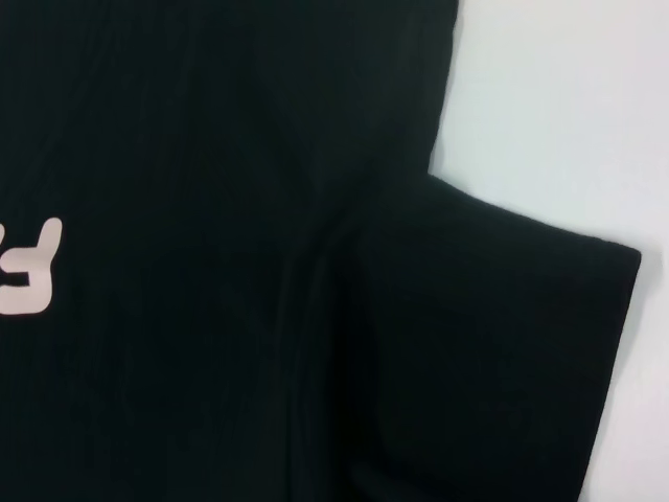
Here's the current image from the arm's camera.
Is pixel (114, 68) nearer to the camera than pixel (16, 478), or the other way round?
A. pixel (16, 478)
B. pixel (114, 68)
A

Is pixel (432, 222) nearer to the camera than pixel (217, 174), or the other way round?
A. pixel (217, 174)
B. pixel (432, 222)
B

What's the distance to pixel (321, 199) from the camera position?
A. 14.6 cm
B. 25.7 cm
B

